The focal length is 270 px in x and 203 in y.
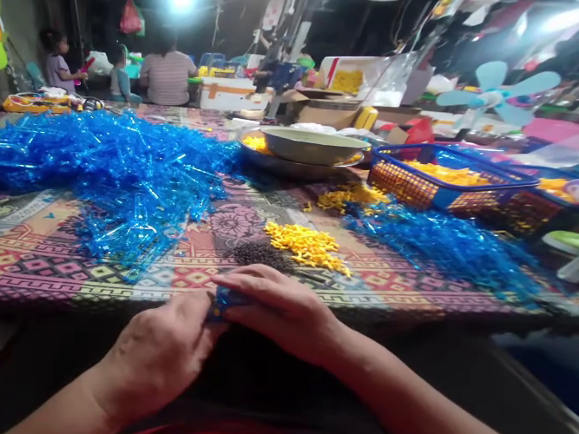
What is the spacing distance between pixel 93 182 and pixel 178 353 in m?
0.489

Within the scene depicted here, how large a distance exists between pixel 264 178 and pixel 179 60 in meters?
1.908

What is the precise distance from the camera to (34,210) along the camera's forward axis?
1.255 feet

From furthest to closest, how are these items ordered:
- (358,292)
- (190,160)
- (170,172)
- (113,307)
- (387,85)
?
1. (387,85)
2. (190,160)
3. (170,172)
4. (358,292)
5. (113,307)

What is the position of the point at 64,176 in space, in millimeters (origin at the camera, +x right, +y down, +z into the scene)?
(-475, -114, 472)

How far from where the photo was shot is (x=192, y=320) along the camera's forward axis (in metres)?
0.216

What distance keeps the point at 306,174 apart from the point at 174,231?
0.480m

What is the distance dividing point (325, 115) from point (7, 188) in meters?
1.283

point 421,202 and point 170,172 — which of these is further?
point 421,202

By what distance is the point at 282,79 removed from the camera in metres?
1.106

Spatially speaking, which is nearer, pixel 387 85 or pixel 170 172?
pixel 170 172

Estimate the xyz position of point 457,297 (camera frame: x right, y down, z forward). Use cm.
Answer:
(23.1, 15.6, 54.7)

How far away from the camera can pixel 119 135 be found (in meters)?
0.524

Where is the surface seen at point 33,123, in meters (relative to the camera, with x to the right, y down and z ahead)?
(-0.534, -0.269, 0.429)

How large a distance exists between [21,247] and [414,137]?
110.4 cm

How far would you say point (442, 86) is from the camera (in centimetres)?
337.4

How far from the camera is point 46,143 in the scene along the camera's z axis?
429mm

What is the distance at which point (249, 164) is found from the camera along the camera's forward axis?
76.5cm

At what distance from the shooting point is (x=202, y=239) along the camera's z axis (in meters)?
0.468

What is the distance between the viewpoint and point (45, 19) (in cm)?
301.1

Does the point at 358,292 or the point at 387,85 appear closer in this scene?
the point at 358,292

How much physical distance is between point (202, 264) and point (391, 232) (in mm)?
386

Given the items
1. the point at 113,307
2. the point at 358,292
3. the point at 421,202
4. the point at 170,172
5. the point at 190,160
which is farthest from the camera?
the point at 421,202
